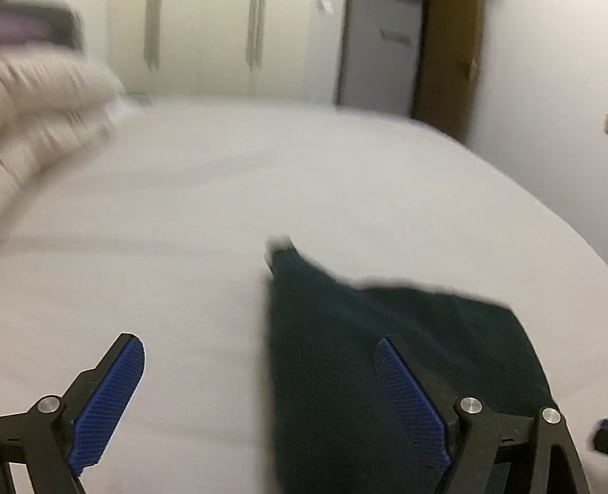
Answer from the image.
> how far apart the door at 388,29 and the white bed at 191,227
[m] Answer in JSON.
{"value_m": 3.561}
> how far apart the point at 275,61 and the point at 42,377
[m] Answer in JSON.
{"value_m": 2.274}
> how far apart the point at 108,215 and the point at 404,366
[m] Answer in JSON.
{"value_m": 0.405}
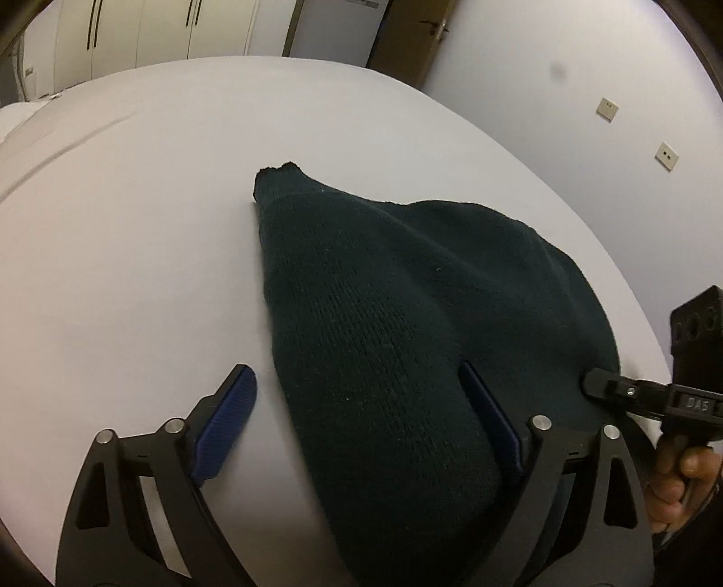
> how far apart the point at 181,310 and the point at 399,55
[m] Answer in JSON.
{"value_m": 2.827}
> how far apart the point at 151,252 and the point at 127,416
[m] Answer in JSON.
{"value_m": 0.085}
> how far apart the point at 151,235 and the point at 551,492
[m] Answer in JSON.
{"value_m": 0.195}
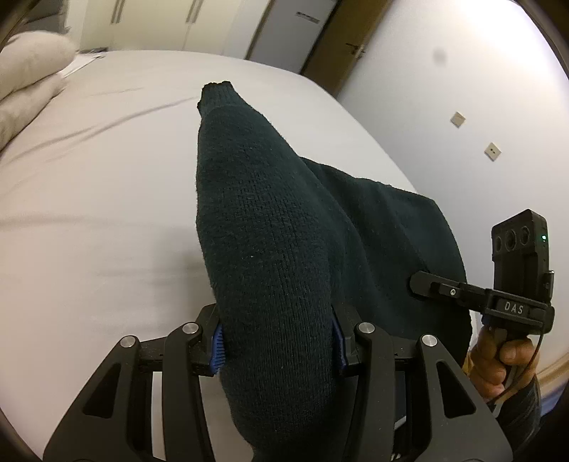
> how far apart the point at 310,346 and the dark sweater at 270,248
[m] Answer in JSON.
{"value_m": 0.040}
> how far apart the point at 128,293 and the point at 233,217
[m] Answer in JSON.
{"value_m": 0.123}
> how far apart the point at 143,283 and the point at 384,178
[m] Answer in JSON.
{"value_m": 0.466}
